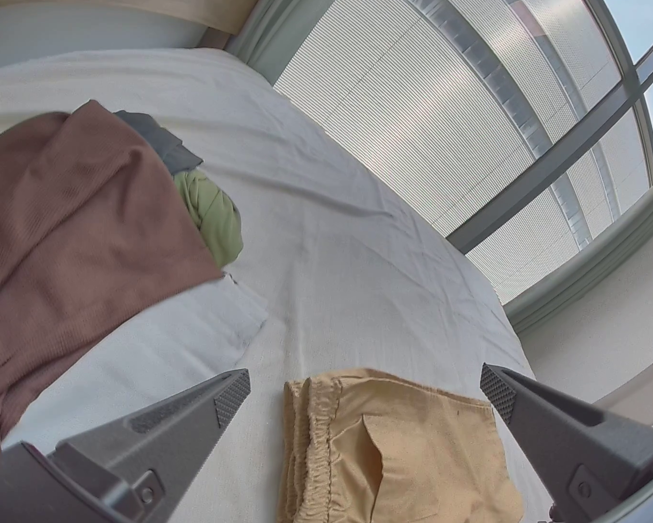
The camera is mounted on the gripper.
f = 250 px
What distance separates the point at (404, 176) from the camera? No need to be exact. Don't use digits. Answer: one hundred twenty-two centimetres
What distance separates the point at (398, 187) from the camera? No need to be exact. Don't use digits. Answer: one hundred twenty-six centimetres
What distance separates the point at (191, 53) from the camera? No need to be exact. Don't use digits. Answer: fifty-nine centimetres
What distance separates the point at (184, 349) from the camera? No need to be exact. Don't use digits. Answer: eighteen centimetres
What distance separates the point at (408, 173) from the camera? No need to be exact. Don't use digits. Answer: one hundred twenty centimetres
